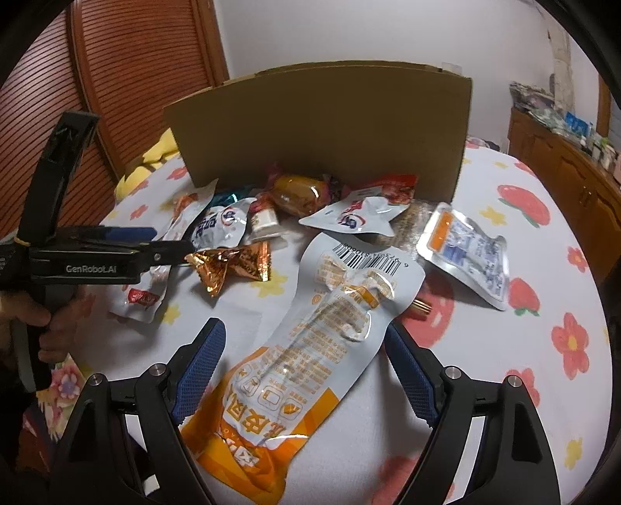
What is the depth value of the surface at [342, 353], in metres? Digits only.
0.101
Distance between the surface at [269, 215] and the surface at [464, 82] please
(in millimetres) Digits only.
184
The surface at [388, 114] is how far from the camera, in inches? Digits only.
5.8
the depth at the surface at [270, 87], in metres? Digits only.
0.154
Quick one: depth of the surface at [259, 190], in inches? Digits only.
9.7
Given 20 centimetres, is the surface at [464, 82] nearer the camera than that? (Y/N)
Y
